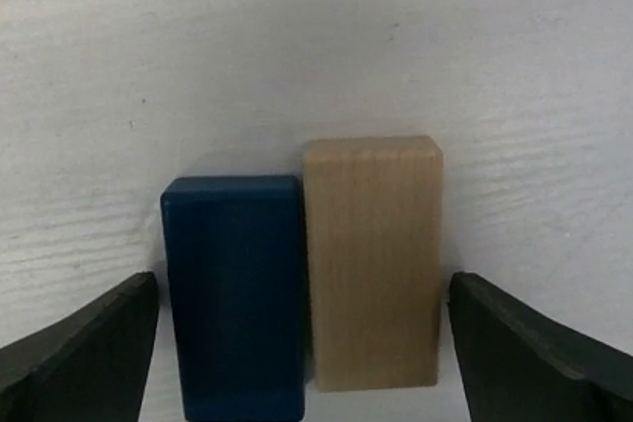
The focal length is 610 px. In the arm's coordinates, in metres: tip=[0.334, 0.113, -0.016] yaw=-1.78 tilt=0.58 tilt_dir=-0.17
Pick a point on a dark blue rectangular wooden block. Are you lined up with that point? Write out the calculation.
Dark blue rectangular wooden block: at (236, 298)
Going straight down, the gripper lands at: (308, 275)
Error right in the picture ≈ -0.016 m
Error up in the picture ≈ 0.001 m
Picture right, in the arm's axes = (cos(yaw), sin(yaw)) = (cos(-1.78), sin(-1.78)) = (-0.208, -0.978)
Picture up, in the arm's axes = (-sin(yaw), cos(yaw)) = (0.978, -0.208)
Move = error right × picture right + error up × picture up = -0.016 × (-0.208, -0.978) + 0.001 × (0.978, -0.208) = (0.004, 0.015) m
Target = tip + move = (0.334, 0.113) + (0.004, 0.015) = (0.338, 0.128) m
Length of the move = √(0.004² + 0.015²) = 0.016 m
Lined up (within 0.02 m)? 0.016 < 0.02, so yes
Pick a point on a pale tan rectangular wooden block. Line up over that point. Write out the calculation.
Pale tan rectangular wooden block: at (373, 262)
Going straight down, the gripper lands at: (308, 275)
Error right in the picture ≈ 0.015 m
Error up in the picture ≈ 0.009 m
Picture right, in the arm's axes = (cos(yaw), sin(yaw)) = (cos(-1.78), sin(-1.78)) = (-0.208, -0.978)
Picture up, in the arm's axes = (-sin(yaw), cos(yaw)) = (0.978, -0.208)
Move = error right × picture right + error up × picture up = 0.015 × (-0.208, -0.978) + 0.009 × (0.978, -0.208) = (0.006, -0.017) m
Target = tip + move = (0.334, 0.113) + (0.006, -0.017) = (0.340, 0.096) m
Length of the move = √(0.006² + (-0.017)²) = 0.018 m
Lined up before the move (within 0.02 m)? 0.018 < 0.02, so yes
